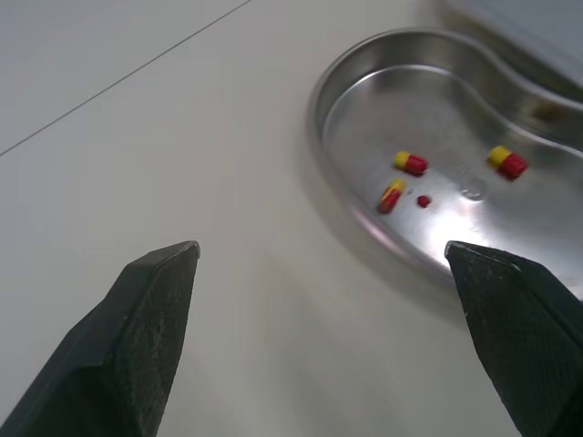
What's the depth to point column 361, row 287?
17.4cm
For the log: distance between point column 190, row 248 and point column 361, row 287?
10.1cm
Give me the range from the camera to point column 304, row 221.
19.5cm
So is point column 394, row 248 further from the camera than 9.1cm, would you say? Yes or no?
Yes
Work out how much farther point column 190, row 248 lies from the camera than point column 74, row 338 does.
3.7cm
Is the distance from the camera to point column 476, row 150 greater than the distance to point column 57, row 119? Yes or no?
No
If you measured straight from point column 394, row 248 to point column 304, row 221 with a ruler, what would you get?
5.3cm
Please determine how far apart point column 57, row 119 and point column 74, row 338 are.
27.6cm
